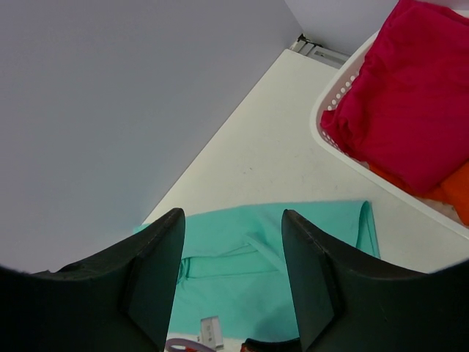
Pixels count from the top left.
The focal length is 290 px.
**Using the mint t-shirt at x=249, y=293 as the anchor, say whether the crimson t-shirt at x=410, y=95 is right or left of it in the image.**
right

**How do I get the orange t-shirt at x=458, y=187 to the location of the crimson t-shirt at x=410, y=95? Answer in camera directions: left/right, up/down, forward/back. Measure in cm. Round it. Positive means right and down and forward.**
-2, -12, 5

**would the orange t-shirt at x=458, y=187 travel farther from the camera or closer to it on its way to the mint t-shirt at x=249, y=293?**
farther

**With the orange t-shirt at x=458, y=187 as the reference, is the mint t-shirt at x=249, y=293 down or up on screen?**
down

